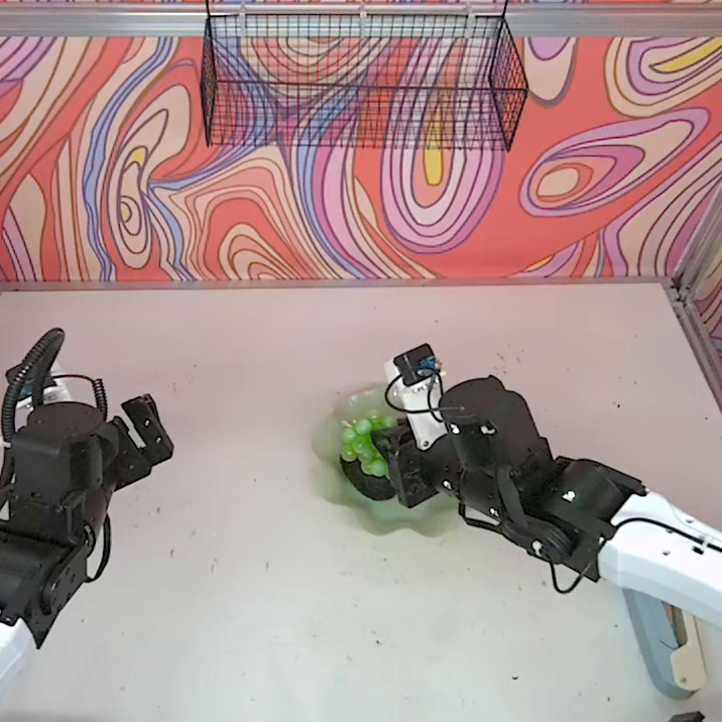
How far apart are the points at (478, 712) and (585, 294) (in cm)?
73.1
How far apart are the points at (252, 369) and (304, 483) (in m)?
0.226
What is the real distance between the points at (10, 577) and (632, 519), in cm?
43.7
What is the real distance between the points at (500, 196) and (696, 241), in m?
0.369
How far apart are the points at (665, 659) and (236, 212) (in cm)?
83.7
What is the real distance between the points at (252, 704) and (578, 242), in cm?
88.2
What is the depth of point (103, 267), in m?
1.249
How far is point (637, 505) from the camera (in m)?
0.552
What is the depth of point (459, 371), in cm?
113.5
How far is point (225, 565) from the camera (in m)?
0.921
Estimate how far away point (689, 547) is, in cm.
51.4
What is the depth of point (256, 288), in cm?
127.8
